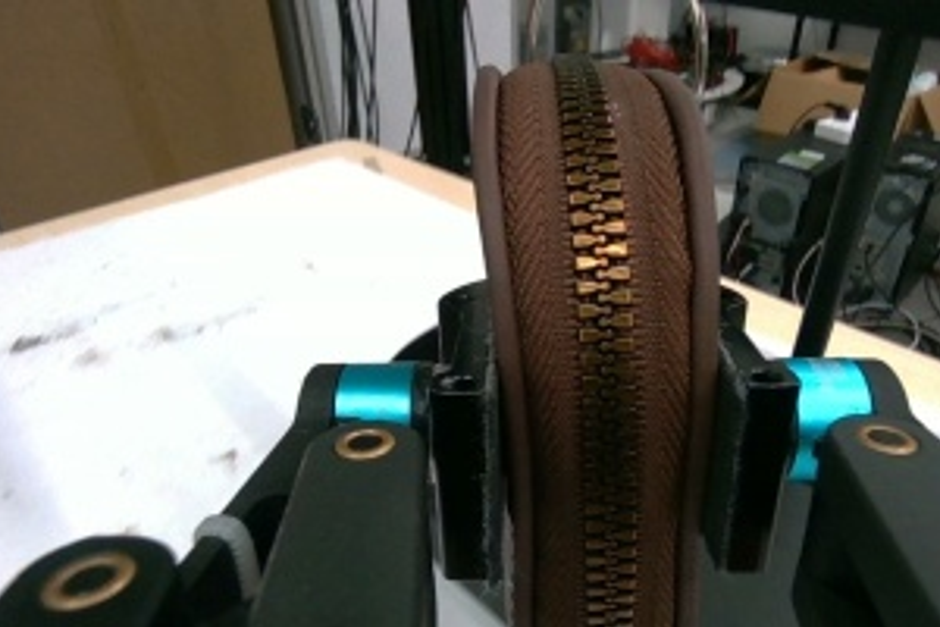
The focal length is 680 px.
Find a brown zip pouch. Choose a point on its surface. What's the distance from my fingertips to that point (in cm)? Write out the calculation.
Where the fingertips would meet: at (585, 427), depth: about 11.2 cm
Brown zip pouch: at (590, 148), depth: about 8.7 cm
Ahead = object depth - fingertip depth = 8.7 - 11.2 = -2.5 cm
Right of the fingertips: about -0.1 cm
Down from the fingertips: about -3.8 cm
Distance = sqrt(ahead^2 + right^2 + down^2) = sqrt((-2.5)^2 + (-0.1)^2 + (-3.8)^2) = 4.5 cm
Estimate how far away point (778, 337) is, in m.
0.377
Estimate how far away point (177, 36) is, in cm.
154.2
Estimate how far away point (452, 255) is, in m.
0.451
